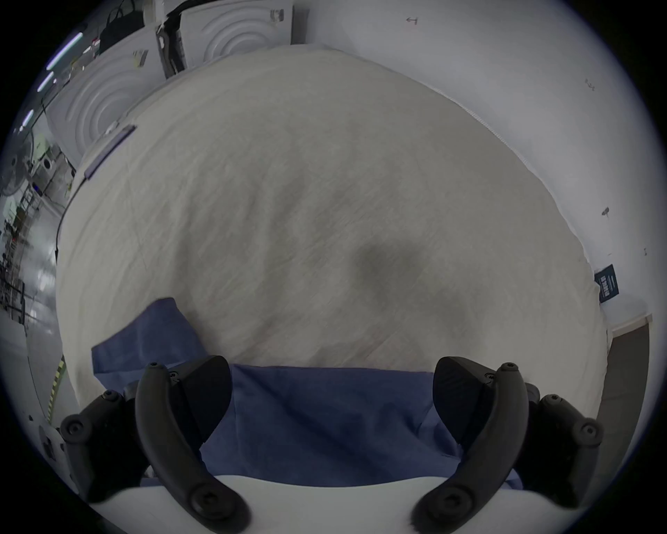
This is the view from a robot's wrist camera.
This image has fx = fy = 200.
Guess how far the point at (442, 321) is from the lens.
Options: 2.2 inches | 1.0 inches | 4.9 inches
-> 4.9 inches
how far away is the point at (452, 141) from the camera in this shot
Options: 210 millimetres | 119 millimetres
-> 210 millimetres
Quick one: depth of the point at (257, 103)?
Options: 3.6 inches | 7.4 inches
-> 7.4 inches
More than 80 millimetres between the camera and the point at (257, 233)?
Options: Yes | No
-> Yes
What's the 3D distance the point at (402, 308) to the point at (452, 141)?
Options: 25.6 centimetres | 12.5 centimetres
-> 25.6 centimetres
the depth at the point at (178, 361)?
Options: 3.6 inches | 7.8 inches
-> 3.6 inches
